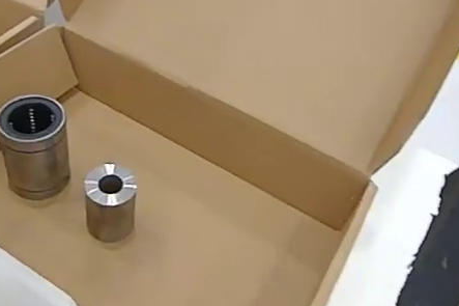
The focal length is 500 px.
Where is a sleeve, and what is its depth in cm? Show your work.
Location: (31, 148)
Opposite edges: (29, 94), (36, 199)
Size in pixels = sqrt((36 - 29)**2 + (199 - 94)**2) = 105 px
Physical size ~ 8.3 cm
Distance from the camera = focal length * physical size / size in pixels = 500 * 8.3 / 105 = 39.5 cm
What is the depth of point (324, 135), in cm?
38.2
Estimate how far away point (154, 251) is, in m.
0.384
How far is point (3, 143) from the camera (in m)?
0.366
